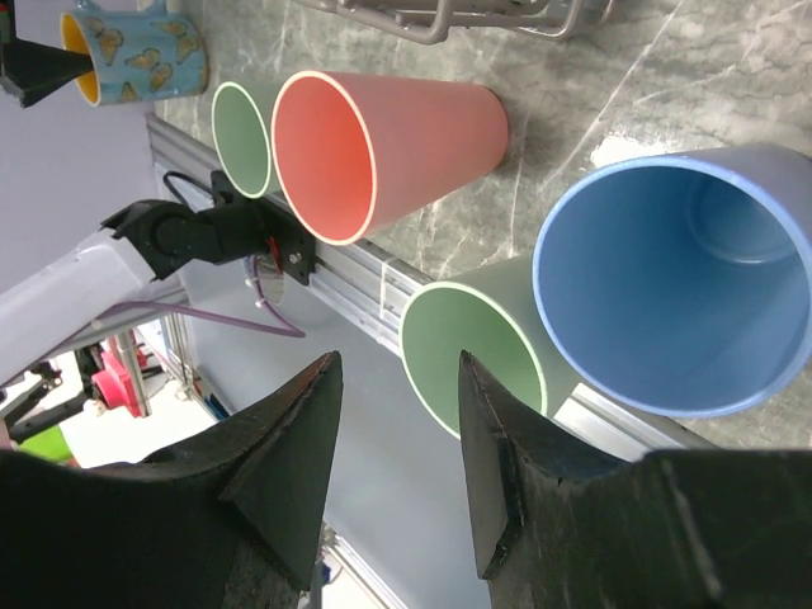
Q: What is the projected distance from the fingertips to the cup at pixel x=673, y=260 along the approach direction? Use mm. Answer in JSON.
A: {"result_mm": 88}
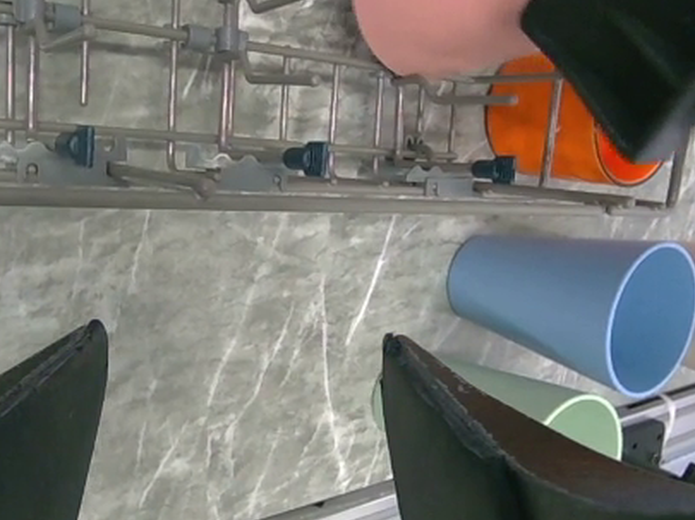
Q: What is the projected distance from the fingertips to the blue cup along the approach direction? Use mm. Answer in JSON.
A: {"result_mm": 124}
